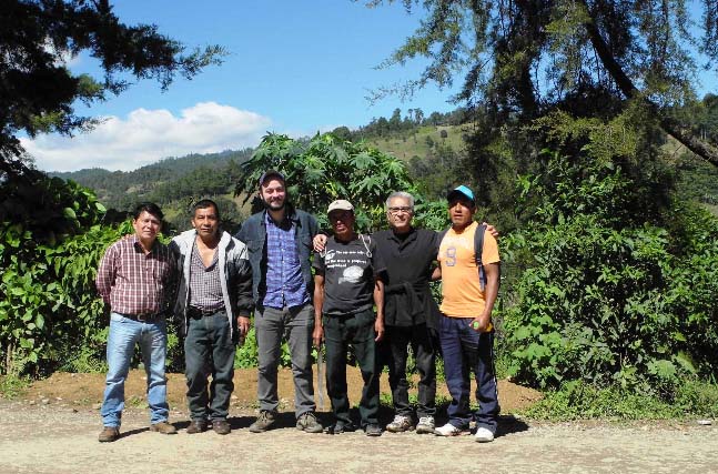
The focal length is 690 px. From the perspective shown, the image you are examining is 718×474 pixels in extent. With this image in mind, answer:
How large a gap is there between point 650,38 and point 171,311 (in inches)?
249

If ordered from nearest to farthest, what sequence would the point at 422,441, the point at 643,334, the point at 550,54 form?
the point at 422,441, the point at 643,334, the point at 550,54

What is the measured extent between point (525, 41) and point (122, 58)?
6.60m

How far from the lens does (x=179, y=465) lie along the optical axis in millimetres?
4297

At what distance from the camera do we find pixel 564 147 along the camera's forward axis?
7625 millimetres

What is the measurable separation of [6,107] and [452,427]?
360 inches

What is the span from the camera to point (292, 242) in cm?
513

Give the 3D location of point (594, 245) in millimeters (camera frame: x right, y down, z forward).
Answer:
(1991, 75, 5832)

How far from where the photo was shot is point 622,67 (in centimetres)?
846

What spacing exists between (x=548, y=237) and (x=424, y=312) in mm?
1614

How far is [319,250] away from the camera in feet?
16.5

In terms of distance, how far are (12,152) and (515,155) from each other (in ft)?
29.2

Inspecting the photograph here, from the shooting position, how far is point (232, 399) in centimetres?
645

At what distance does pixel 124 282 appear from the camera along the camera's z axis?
5.05 m

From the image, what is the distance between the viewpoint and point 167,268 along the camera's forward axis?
16.9 feet

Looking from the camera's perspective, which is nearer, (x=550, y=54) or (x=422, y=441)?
(x=422, y=441)

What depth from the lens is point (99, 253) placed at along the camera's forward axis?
688cm

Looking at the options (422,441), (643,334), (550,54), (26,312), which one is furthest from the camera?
(550,54)

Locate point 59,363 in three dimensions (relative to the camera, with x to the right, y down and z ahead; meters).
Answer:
(-3.12, 1.32, 7.18)

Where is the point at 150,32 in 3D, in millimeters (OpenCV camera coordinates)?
(-3466, -3392, 11445)

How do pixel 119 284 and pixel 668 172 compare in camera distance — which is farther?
pixel 668 172

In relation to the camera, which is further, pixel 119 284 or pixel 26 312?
pixel 26 312

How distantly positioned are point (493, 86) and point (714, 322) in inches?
162
